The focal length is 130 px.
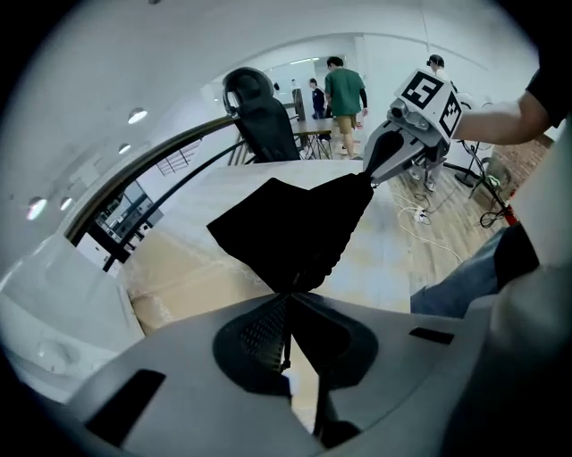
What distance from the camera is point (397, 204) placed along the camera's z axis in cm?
24.7

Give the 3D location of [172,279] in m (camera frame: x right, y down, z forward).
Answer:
(-0.249, 0.114, 0.232)

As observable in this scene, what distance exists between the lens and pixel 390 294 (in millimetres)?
146

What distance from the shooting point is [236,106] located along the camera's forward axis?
41.5 cm

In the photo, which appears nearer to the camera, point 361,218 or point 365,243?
point 365,243

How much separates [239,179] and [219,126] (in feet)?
1.96

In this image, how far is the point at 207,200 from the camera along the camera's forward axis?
43.6cm

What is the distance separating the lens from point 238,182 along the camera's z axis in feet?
1.55

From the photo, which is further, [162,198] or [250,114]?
[162,198]

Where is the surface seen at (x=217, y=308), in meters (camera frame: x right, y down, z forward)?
(-0.108, 0.128, 0.181)

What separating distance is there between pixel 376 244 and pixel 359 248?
3.3 centimetres

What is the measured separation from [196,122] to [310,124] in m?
3.75

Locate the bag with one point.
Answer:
[290, 228]

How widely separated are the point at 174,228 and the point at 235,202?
227 millimetres

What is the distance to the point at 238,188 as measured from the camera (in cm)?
43.7

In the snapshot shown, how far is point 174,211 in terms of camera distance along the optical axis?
455 millimetres

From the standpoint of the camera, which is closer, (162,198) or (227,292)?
(227,292)

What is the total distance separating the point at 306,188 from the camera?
13.83 inches
